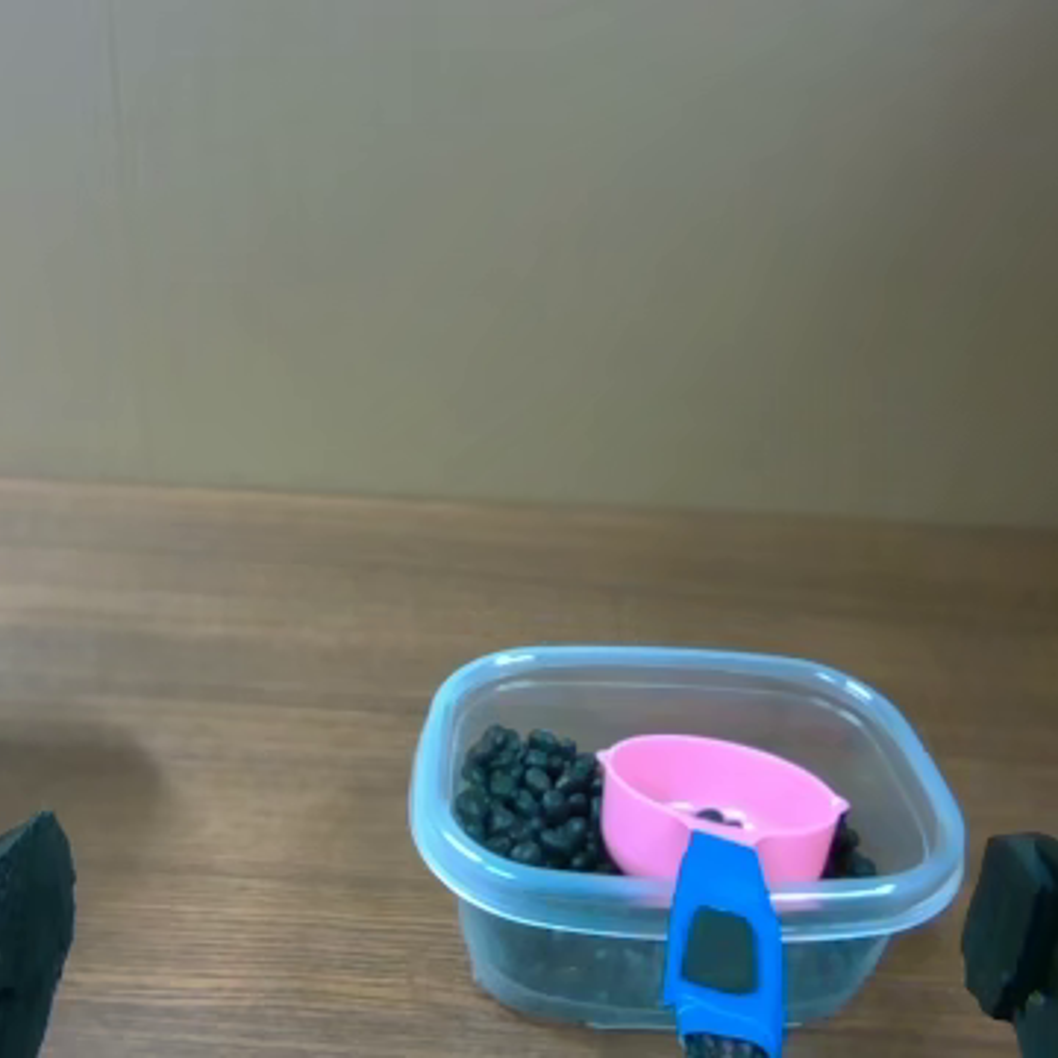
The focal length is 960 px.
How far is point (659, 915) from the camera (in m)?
0.241
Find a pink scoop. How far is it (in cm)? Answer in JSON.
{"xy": [674, 774], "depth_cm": 32.1}
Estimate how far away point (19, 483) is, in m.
0.610
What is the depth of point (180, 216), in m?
0.558
